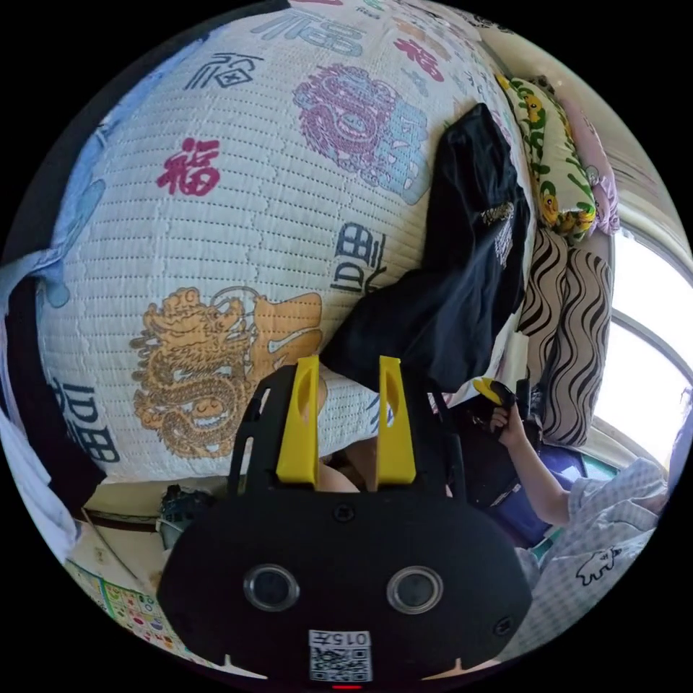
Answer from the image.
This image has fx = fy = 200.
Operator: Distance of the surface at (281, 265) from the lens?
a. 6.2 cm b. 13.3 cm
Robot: b. 13.3 cm
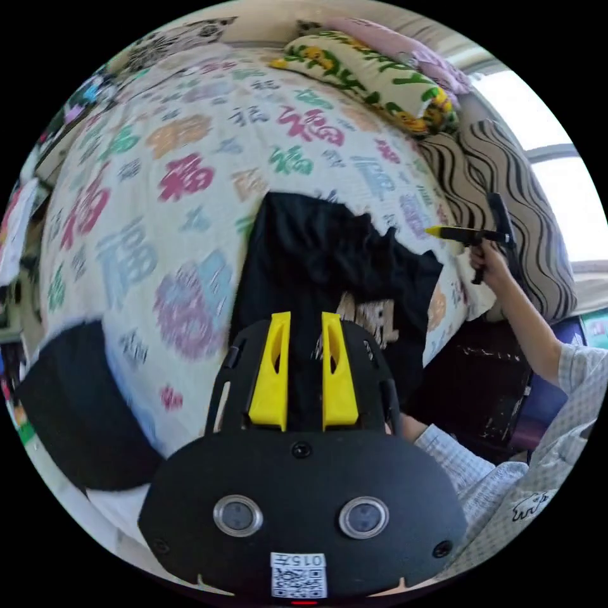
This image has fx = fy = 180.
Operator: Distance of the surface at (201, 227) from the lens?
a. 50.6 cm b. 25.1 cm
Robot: b. 25.1 cm
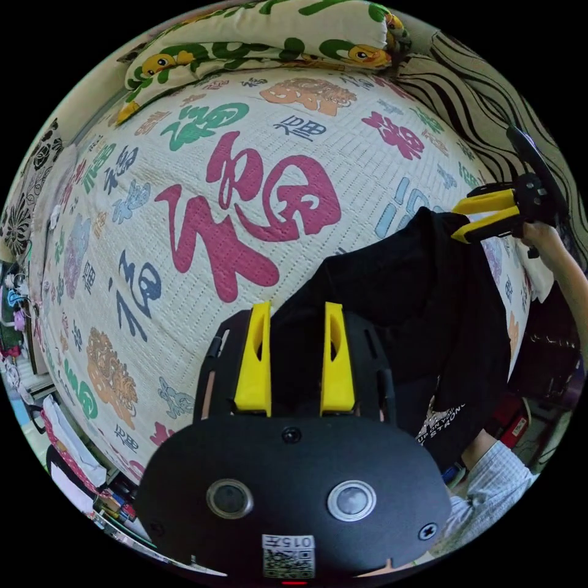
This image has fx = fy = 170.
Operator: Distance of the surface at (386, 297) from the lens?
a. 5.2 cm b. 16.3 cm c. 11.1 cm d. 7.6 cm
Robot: b. 16.3 cm
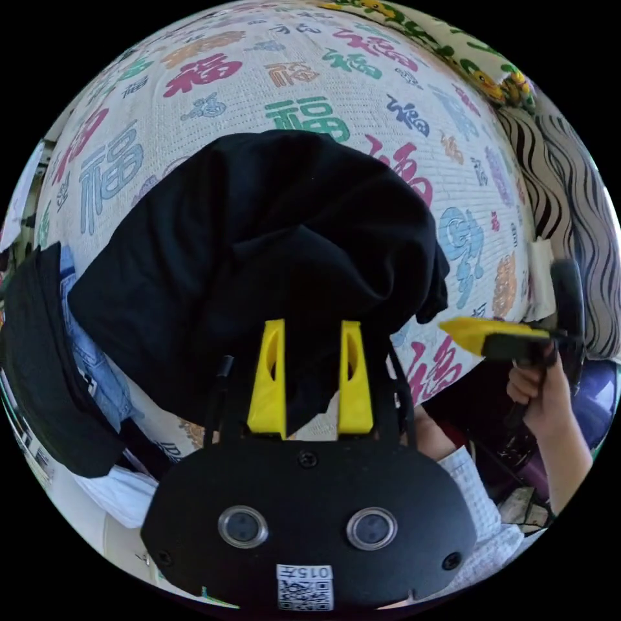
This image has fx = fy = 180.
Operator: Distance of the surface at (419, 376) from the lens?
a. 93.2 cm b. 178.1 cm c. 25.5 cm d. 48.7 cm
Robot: c. 25.5 cm
